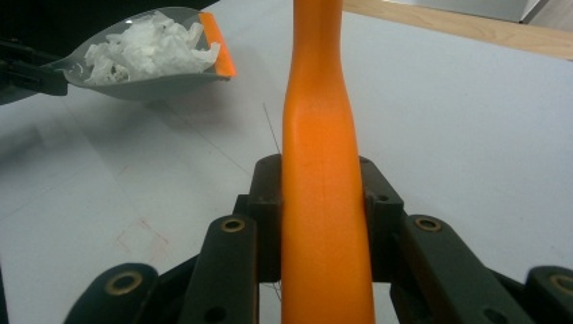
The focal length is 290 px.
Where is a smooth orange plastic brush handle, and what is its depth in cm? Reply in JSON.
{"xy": [327, 277], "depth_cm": 7.2}
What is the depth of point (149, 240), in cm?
23.1
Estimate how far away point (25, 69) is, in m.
0.261
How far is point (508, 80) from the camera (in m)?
0.282
